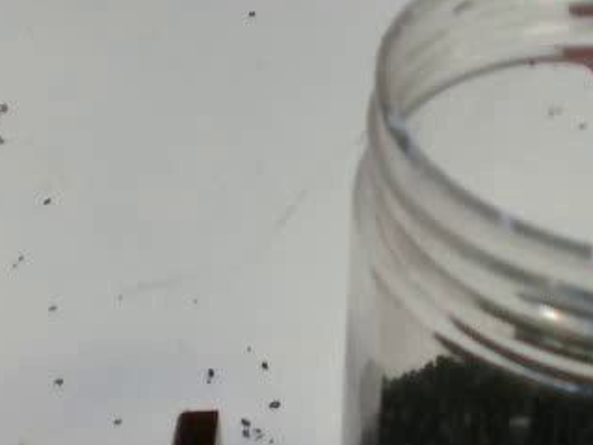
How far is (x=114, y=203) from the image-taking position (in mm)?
384

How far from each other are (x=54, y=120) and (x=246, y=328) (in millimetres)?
129

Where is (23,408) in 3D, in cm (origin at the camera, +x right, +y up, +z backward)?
(-7.9, -5.4, -32.0)

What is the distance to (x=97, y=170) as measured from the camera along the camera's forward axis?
398 mm

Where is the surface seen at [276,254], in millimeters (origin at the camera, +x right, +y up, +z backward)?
(-7, -10, -365)

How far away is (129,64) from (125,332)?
142 millimetres

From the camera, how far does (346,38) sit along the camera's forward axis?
1.500 ft

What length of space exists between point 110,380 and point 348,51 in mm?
184

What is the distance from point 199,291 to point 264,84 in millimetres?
112

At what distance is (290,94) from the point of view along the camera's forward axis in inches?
16.90

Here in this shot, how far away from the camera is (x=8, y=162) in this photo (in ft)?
1.314

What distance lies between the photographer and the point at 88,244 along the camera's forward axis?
14.56 inches

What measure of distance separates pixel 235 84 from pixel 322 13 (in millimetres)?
60

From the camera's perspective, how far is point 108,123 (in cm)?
41.7

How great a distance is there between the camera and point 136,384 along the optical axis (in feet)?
1.069

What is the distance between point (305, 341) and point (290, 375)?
0.045 ft

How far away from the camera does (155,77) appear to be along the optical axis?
43.8 centimetres

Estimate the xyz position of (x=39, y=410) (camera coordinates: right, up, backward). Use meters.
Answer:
(-0.074, -0.054, -0.320)
